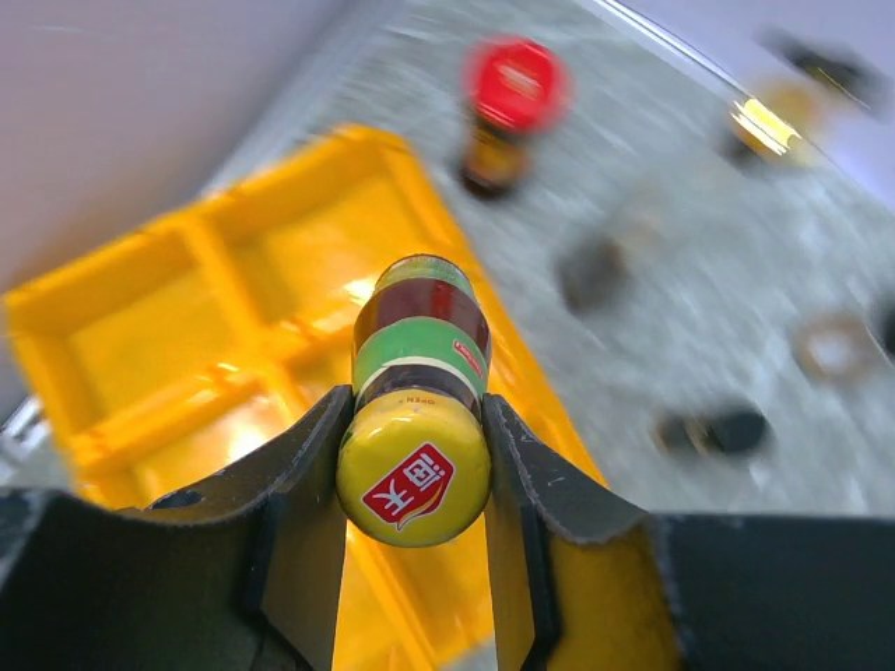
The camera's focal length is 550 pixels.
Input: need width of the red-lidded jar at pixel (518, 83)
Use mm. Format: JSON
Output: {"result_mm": 58}
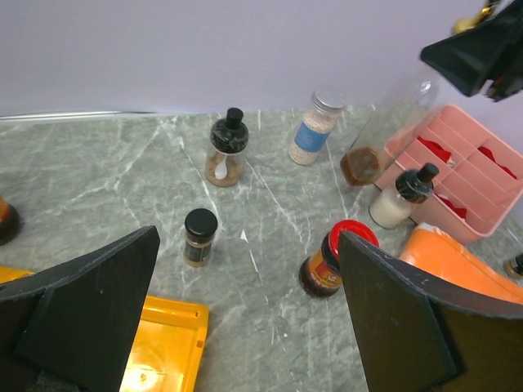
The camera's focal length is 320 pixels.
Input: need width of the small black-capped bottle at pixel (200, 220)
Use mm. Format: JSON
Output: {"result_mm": 35}
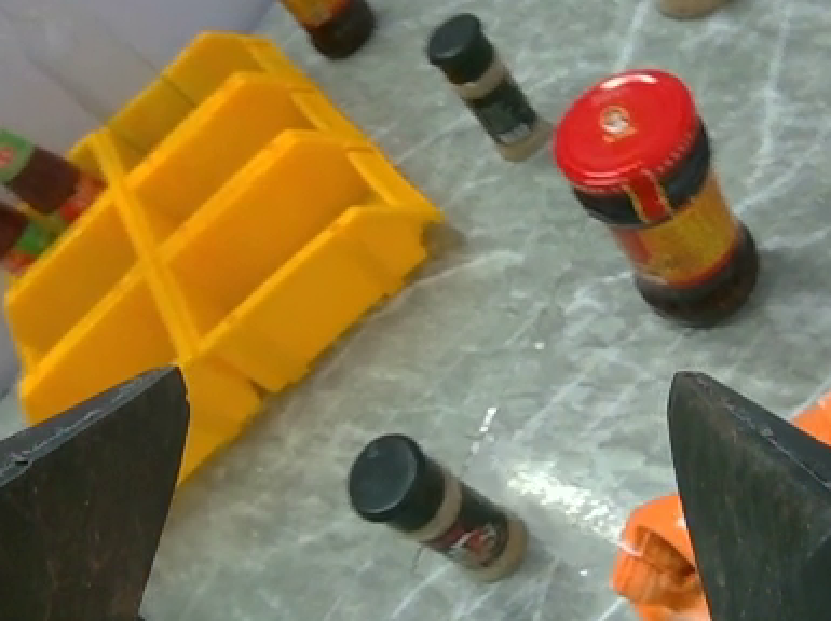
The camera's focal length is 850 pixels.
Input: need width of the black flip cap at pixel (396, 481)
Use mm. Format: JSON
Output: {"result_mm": 43}
